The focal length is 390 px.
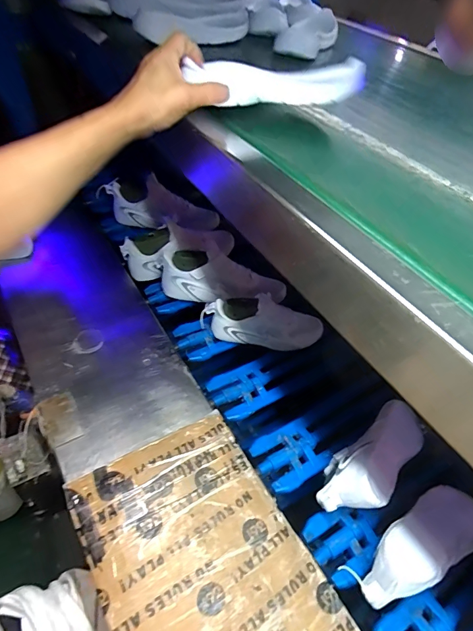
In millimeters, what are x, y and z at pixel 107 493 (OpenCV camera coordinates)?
(-177, 245, 536)

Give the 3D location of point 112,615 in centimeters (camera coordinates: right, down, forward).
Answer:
(-14.2, 34.2, 44.5)

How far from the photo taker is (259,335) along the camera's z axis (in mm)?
762

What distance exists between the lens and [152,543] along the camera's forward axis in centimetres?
49.9

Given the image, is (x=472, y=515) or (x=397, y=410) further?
(x=397, y=410)

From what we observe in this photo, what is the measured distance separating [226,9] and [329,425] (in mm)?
917

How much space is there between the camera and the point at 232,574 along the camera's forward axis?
0.483m

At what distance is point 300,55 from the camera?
0.760m

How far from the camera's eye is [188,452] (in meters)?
0.585

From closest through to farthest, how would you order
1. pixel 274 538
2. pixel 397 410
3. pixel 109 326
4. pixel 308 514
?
1. pixel 274 538
2. pixel 308 514
3. pixel 397 410
4. pixel 109 326

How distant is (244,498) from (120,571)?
0.176 metres

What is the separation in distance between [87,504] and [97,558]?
69 millimetres

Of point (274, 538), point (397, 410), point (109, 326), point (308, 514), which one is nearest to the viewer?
point (274, 538)

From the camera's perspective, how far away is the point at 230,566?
488mm

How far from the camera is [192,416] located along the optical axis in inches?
24.70

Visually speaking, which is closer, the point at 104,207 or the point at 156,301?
the point at 156,301

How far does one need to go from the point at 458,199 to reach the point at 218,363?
1.571 ft

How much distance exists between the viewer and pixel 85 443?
0.588m

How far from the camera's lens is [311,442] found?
2.151 ft

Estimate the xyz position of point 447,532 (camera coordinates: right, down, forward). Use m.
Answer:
(0.282, 0.290, 0.521)

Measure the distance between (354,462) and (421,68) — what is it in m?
1.303

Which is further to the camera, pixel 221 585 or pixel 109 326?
pixel 109 326
